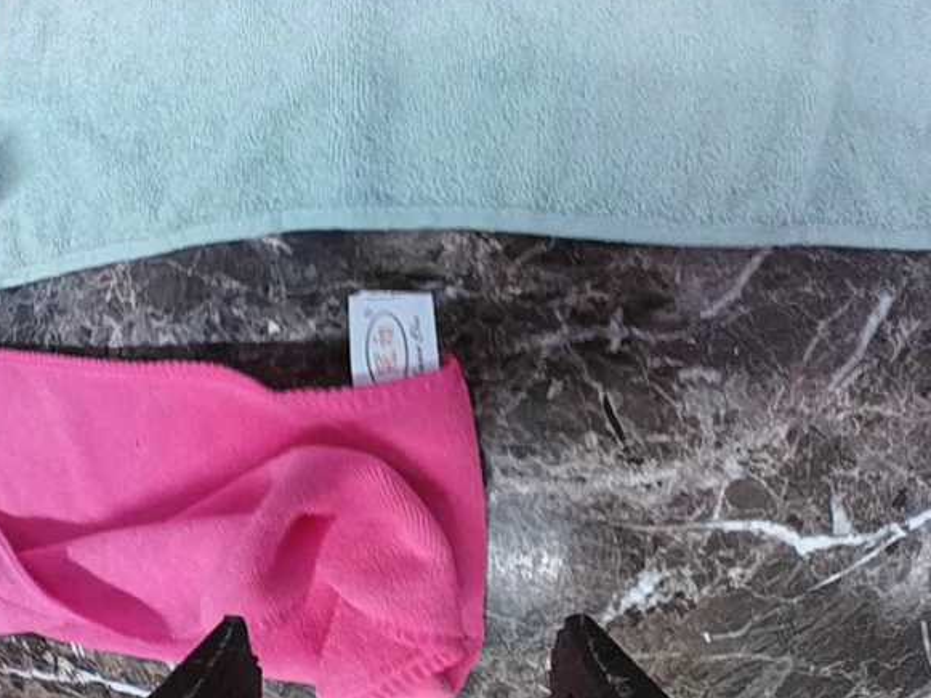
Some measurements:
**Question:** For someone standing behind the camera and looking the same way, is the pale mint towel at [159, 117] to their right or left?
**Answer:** left

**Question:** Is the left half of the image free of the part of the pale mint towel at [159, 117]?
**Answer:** no

